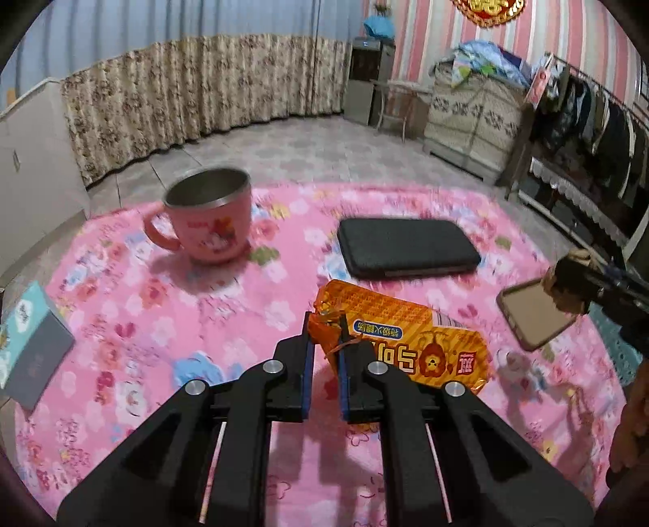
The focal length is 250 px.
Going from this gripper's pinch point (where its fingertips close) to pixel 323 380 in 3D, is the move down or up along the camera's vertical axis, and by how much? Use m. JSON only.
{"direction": "down", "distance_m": 0.047}

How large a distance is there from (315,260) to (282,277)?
0.116 ft

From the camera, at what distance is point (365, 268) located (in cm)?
21.5

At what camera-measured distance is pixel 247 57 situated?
5.226 ft

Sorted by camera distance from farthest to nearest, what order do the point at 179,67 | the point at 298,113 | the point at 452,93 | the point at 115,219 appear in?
the point at 298,113 > the point at 452,93 > the point at 179,67 > the point at 115,219

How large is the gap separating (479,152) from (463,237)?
1.903 meters

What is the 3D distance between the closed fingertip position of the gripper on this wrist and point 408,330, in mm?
52

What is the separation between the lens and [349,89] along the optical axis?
7.591 ft

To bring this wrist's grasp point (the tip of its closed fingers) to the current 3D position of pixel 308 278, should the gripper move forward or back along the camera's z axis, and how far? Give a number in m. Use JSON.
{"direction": "forward", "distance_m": 0.085}

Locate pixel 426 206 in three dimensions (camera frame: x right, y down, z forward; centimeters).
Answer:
(14.1, -7.1, 32.0)

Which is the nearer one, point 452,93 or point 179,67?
point 179,67

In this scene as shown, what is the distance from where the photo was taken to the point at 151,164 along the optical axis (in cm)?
148.0

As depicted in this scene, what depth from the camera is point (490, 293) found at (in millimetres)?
220

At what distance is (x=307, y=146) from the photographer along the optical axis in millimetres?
1752

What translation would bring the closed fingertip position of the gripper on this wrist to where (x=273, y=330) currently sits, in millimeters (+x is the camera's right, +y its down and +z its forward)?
(-37, 19, 47)

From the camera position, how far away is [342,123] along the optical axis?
238.0cm

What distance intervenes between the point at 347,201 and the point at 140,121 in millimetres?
2014

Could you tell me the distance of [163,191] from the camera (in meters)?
1.191

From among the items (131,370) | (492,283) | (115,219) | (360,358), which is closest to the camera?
(360,358)

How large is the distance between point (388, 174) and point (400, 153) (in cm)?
53.0

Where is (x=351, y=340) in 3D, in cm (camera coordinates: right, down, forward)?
(1.1, 3.3, 9.6)

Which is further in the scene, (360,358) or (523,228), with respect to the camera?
(523,228)

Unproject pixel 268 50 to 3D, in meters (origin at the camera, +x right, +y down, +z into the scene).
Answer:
(-0.507, -1.897, 1.660)

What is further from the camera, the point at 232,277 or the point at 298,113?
the point at 298,113

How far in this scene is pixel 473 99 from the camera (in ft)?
4.547

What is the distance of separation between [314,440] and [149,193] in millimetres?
1547

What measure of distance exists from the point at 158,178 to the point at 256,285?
1607 mm
